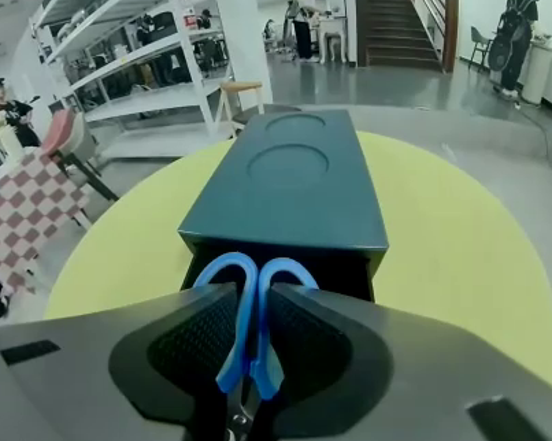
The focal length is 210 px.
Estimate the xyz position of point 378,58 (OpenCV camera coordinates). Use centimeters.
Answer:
(151.6, -219.7, 219.9)

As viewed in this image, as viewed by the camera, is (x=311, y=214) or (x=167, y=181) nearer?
(x=311, y=214)

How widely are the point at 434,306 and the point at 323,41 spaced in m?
3.729

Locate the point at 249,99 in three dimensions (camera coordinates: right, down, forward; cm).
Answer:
(-21.0, -100.7, 151.8)

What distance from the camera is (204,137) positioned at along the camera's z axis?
1.621 m

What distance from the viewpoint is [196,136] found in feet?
5.469

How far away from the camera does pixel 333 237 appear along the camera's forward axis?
131 mm

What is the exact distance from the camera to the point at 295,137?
22.2 centimetres

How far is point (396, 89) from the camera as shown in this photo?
5.057ft

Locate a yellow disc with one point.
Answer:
(467,238)

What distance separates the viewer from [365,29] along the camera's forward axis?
192.5cm

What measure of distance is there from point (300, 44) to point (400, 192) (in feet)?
12.398

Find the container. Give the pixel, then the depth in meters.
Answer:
[296,185], 0.169 meters

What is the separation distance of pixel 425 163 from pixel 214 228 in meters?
0.301

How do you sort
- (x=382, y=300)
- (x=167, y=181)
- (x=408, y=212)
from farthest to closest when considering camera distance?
(x=167, y=181) > (x=408, y=212) > (x=382, y=300)

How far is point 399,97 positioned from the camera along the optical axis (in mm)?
1399

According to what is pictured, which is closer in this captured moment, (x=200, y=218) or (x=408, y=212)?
(x=200, y=218)

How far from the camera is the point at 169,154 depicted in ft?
5.046

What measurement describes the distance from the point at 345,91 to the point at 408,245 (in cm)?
190.1
